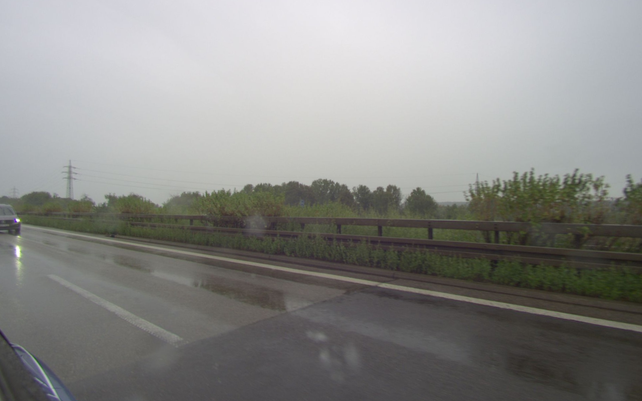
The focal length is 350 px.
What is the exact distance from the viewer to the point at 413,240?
24.8 feet

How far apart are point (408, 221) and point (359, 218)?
1360 mm

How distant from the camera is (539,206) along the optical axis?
241 inches

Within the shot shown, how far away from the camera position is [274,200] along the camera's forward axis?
36.6 ft

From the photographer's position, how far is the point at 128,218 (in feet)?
62.4

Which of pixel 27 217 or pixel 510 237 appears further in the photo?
pixel 27 217

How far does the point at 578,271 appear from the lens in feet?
18.4

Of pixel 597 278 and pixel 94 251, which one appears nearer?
pixel 597 278

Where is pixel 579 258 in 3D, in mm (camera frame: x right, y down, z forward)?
(4202, 919, 5667)

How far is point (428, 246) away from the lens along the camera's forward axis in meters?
7.41

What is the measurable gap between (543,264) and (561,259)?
322mm

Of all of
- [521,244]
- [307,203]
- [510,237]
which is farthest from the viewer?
[307,203]

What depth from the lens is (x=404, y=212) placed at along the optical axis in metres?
10.1

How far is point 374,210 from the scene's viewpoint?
9696 millimetres

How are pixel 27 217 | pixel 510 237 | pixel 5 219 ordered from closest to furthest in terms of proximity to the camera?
pixel 510 237, pixel 5 219, pixel 27 217

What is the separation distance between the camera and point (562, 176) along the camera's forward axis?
6130 millimetres

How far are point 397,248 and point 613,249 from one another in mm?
3708

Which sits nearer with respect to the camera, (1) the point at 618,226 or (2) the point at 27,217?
(1) the point at 618,226

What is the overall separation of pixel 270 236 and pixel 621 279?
8.05m

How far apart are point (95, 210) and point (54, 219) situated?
8.79m

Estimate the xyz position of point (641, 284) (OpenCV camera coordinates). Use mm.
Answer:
(4672, 1182, 5096)

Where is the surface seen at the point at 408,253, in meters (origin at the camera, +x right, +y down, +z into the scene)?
(1.93, 1.12, 7.65)

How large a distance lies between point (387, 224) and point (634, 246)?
4.39m
